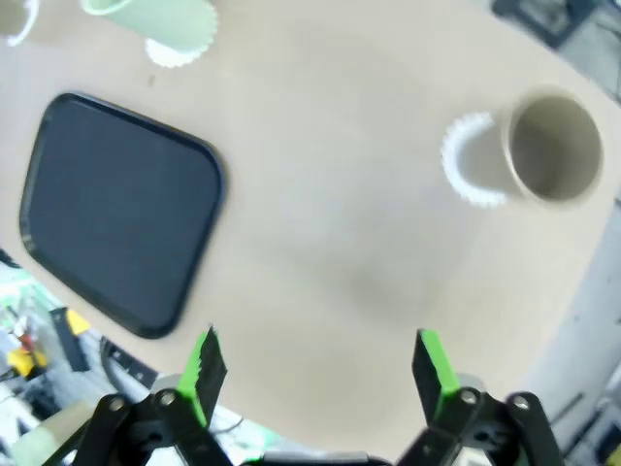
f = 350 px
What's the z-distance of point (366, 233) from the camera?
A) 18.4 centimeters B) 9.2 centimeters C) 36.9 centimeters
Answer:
C
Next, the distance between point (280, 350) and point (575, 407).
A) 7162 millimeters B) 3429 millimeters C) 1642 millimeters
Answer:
C
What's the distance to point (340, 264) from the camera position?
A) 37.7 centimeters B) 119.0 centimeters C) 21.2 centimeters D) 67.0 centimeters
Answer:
A
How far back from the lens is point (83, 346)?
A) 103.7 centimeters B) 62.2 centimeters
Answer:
B
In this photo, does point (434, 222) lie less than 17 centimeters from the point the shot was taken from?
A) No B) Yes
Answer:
A
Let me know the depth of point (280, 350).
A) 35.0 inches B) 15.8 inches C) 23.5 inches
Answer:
B
